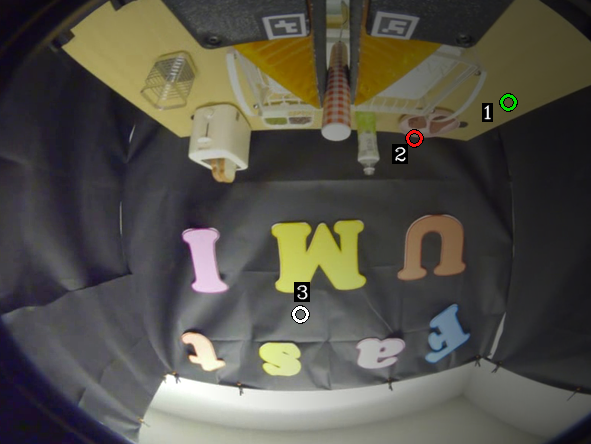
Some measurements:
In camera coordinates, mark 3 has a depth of 38.1 inches.
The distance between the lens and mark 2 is 32.8 inches.
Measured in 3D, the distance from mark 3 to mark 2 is 37.6 inches.
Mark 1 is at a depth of 15.1 inches.
